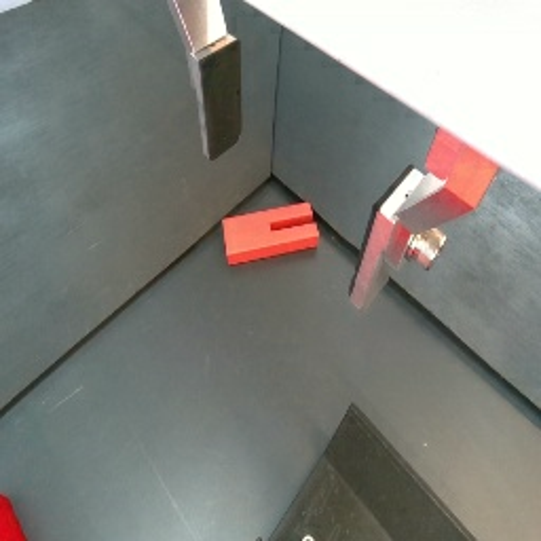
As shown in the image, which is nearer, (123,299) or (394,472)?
(394,472)

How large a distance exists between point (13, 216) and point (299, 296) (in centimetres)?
26.0

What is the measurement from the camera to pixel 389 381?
0.296 m

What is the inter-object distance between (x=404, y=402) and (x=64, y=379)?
304 mm

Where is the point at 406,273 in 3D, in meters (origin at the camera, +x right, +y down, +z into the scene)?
(0.142, 0.001, 0.328)

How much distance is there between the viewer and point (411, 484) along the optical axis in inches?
8.92

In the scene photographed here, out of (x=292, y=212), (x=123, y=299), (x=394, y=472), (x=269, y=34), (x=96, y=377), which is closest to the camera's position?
(x=394, y=472)

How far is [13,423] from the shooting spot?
0.913ft

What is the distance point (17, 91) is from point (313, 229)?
11.18 inches

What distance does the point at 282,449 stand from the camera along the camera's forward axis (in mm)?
270

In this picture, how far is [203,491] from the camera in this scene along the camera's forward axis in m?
0.256

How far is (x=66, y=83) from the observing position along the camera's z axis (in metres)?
0.291

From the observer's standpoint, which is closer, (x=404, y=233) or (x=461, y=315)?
(x=404, y=233)

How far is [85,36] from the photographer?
11.68 inches

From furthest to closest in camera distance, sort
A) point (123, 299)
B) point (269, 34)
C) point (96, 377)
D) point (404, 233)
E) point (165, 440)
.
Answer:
point (269, 34), point (123, 299), point (96, 377), point (165, 440), point (404, 233)

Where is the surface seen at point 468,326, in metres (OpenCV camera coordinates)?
(0.187, 0.037, 0.301)

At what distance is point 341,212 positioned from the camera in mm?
361

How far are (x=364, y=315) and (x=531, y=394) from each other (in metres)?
0.144

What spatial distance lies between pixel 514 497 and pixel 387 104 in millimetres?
282

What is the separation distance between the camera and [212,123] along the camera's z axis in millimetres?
164

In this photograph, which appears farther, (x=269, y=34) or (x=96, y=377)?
(x=269, y=34)

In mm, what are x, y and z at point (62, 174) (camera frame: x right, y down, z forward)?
(-180, -66, 293)
